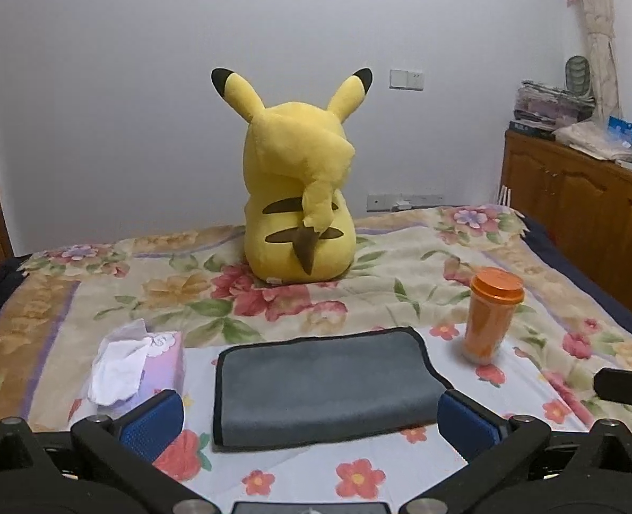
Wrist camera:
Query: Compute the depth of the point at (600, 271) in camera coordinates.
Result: 1.31 meters
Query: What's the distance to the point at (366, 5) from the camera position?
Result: 1.50 meters
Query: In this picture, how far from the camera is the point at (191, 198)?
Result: 1.72 meters
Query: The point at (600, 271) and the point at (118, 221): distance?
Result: 2.12 meters
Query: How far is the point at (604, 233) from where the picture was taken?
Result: 1.27 meters
